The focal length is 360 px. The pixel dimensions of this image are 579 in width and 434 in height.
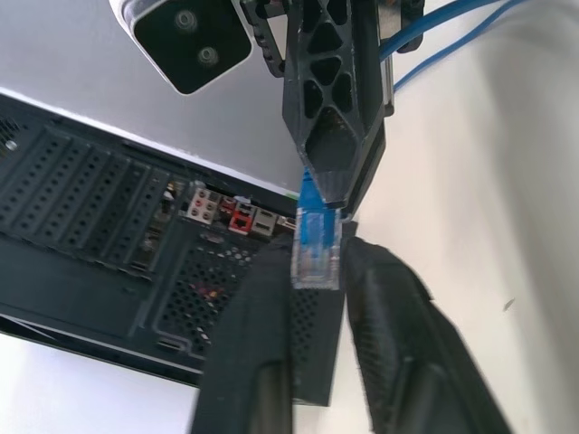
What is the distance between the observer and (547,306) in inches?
5.35

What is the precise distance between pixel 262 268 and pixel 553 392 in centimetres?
11.7

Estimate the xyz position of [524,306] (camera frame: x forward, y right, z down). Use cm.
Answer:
(14.6, 9.7, 3.6)

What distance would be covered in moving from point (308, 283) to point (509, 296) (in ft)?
0.372

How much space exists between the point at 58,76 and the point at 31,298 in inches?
17.45

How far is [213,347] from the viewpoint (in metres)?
0.063

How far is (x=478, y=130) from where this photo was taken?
217mm

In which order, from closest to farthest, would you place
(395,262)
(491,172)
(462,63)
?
(395,262)
(491,172)
(462,63)

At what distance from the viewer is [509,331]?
0.489 ft

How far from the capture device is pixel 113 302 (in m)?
0.303

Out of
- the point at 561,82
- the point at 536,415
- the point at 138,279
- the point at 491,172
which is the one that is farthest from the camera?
the point at 138,279

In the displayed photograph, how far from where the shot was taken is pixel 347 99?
0.089 m

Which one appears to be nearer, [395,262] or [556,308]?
[395,262]

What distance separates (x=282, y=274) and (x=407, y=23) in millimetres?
94

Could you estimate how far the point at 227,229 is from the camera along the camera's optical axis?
0.358 m

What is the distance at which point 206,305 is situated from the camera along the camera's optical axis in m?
0.318

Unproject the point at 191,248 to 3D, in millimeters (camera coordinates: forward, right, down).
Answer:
(339, -93, 28)

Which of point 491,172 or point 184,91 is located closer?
point 184,91

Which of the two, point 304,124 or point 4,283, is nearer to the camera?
point 304,124

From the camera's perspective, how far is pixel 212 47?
138mm

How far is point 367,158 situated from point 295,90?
2.6 centimetres

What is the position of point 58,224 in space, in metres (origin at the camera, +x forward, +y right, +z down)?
(0.323, -0.212, 0.005)

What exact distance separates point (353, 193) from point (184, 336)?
257mm
